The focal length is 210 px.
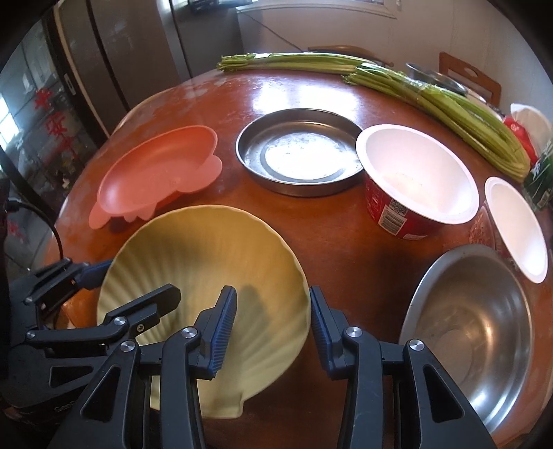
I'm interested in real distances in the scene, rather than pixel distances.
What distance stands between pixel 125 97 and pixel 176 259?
1.260 m

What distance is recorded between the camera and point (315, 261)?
0.492 feet

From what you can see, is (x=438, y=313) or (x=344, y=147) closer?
(x=438, y=313)

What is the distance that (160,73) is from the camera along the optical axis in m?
0.634

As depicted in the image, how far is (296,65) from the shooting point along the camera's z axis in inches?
15.24

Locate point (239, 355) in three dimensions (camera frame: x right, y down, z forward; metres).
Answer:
(-0.021, 0.074, 0.116)

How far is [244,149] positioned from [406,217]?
0.170 m

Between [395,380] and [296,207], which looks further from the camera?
[296,207]

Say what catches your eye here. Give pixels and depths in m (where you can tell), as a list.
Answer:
- steel bowl [477,328]
- round wooden table [328,225]: 0.165 m
- smaller white bowl [515,225]
- red-and-white paper bowl [415,173]: 0.162 m
- pale yellow shell-shaped plate [207,259]: 0.151 m

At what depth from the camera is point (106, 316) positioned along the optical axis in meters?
0.082

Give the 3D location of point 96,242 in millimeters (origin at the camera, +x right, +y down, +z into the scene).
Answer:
(-202, 7, 182)

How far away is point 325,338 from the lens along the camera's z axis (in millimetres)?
77

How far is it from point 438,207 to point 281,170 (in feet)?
0.505

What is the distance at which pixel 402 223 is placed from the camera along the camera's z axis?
0.425ft

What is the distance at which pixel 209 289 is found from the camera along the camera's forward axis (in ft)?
0.475

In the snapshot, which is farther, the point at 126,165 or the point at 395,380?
the point at 126,165

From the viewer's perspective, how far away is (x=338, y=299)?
0.439 ft

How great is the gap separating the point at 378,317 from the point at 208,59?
3.891 feet
